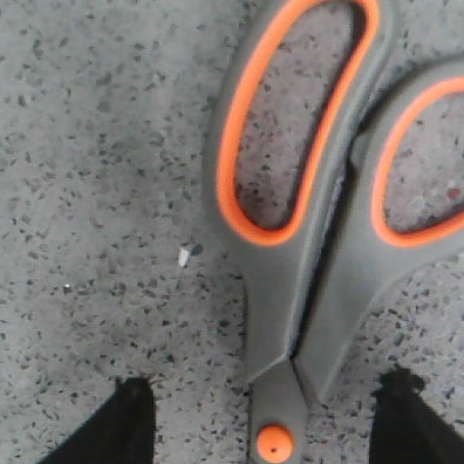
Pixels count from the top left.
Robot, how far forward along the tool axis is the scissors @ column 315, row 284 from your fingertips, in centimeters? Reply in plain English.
To be level with the scissors @ column 315, row 284, the gripper must still advance 3.8 centimeters.
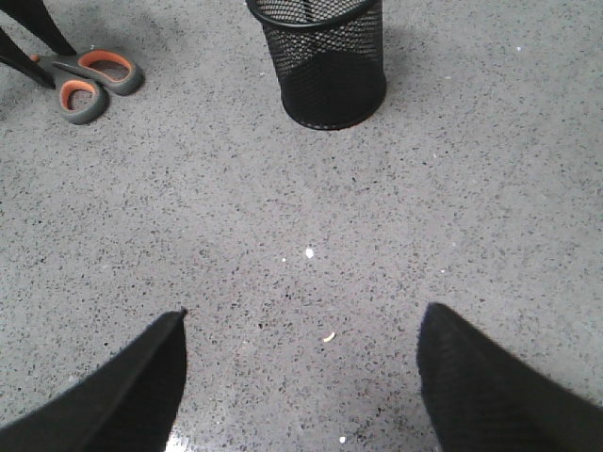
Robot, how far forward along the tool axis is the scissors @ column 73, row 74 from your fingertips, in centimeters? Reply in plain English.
To be level with the scissors @ column 73, row 74, the gripper must still advance 33.7 centimeters.
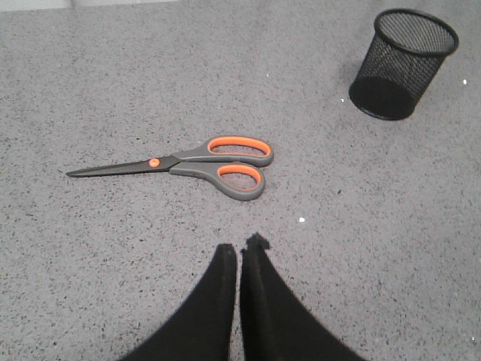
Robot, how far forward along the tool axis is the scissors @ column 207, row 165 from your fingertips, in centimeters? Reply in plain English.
To be level with the scissors @ column 207, row 165, the gripper must still advance 24.5 centimeters.
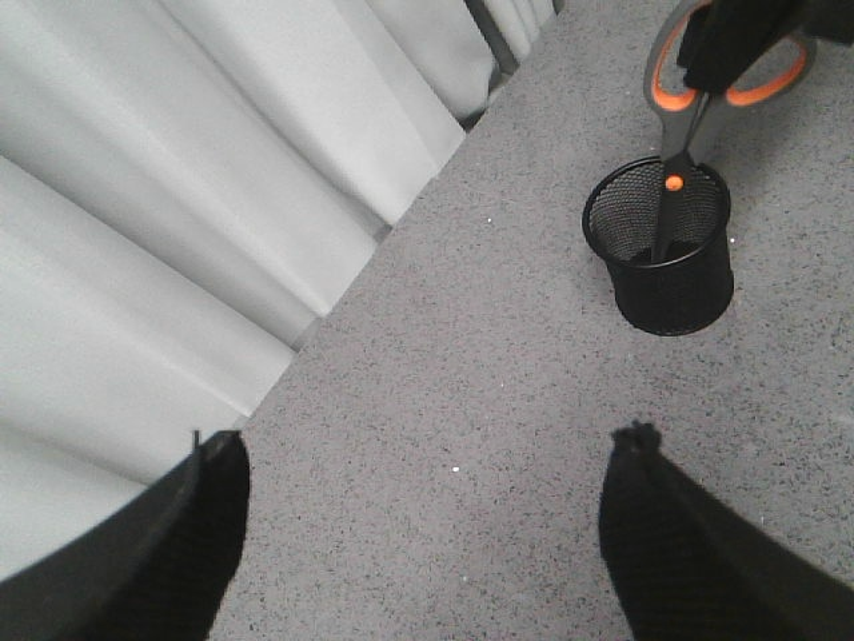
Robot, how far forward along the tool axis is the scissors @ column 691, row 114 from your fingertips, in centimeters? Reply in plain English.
To be level with the scissors @ column 691, row 114, the gripper must still advance 27.1 centimeters.
